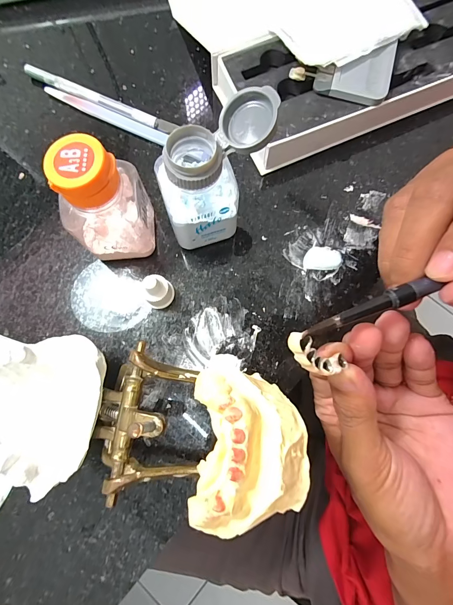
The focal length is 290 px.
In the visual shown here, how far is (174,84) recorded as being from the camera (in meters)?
0.234

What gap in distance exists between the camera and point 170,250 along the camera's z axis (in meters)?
0.202

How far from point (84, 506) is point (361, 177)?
0.278m

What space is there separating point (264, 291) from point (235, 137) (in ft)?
0.303

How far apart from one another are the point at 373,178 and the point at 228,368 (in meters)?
0.174

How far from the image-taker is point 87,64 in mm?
238

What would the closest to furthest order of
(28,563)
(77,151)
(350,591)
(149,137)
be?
(77,151) → (28,563) → (149,137) → (350,591)

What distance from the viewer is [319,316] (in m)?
0.192

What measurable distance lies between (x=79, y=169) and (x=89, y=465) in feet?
0.524

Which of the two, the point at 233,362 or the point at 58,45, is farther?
the point at 58,45

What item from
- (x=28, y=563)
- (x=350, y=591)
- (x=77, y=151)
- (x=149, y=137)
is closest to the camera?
(x=77, y=151)

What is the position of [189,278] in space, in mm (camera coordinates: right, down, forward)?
(-25, -16, 198)

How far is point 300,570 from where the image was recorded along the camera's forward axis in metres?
0.354

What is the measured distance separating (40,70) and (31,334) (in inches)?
8.09

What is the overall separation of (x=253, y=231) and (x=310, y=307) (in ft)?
0.215

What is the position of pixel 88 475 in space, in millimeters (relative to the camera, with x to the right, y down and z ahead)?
(-79, 99, 168)

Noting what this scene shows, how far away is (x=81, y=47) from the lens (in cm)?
24.3

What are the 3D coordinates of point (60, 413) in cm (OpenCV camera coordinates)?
(-8.3, 5.5, 14.7)

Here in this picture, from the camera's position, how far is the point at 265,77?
0.208 meters

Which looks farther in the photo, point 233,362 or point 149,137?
point 149,137

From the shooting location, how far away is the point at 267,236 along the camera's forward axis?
20.5cm

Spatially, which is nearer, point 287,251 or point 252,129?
point 252,129

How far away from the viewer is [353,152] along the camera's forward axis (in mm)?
222
